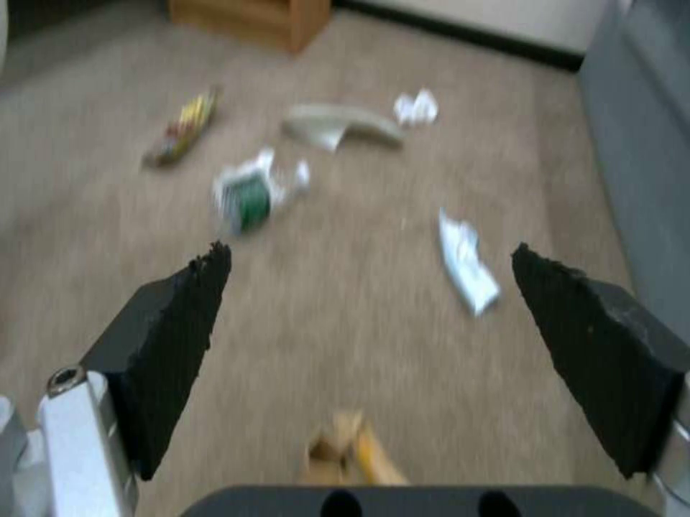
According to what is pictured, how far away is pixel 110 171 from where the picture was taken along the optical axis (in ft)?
2.040

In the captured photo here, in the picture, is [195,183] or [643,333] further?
[195,183]

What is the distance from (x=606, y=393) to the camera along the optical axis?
0.283 ft

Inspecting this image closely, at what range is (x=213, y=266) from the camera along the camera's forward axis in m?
0.109

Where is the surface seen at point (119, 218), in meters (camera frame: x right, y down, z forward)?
(-0.362, -0.048, 0.559)

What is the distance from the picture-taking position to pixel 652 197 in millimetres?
537

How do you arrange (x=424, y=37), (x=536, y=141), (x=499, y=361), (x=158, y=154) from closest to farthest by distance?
1. (x=499, y=361)
2. (x=158, y=154)
3. (x=536, y=141)
4. (x=424, y=37)

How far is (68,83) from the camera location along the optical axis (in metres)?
0.769

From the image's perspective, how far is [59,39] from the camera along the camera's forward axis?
34.86 inches

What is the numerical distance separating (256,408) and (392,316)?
20.7cm

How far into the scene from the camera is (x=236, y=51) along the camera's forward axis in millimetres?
948

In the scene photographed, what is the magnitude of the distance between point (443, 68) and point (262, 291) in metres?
0.792

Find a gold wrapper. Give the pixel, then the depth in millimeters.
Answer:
(182,126), 691 millimeters

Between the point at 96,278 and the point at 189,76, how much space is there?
0.501 m

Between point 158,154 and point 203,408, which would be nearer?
point 203,408

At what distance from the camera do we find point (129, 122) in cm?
71.3

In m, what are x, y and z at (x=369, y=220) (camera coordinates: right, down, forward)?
(0.044, -0.049, 0.608)

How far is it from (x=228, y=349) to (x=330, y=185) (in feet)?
1.002

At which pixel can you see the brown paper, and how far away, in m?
[352,449], 0.324 m
